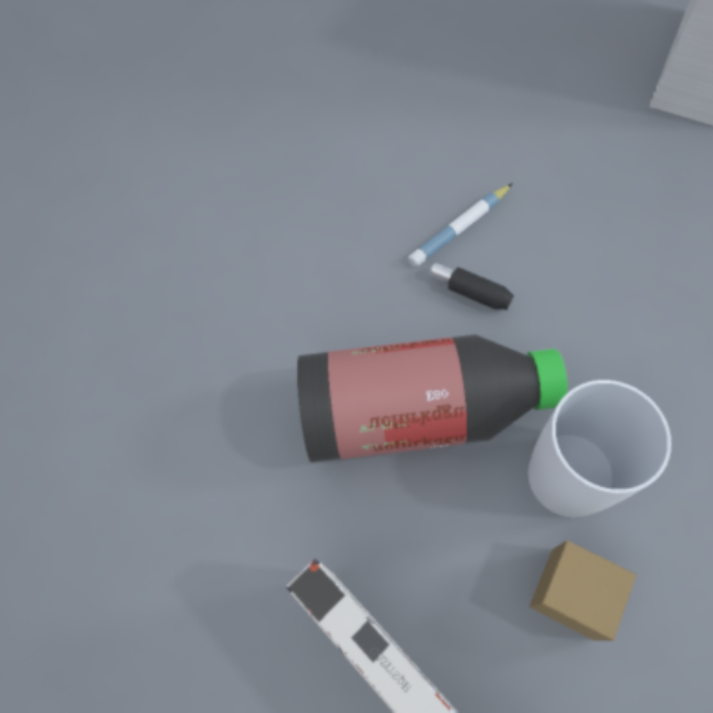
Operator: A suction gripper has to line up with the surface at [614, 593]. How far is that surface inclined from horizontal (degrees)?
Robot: 0 deg
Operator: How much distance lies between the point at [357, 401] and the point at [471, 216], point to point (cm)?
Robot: 15.6 cm
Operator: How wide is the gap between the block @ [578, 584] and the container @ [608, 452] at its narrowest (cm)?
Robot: 1.5 cm
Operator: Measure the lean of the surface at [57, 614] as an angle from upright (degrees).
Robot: 90 deg
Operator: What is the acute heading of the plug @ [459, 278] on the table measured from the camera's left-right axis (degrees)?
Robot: 29 deg
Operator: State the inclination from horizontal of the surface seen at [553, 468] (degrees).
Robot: 89 deg
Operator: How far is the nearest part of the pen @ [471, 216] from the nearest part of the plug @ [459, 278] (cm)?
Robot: 0.8 cm
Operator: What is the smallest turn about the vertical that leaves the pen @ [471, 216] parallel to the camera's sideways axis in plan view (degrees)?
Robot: 40 deg
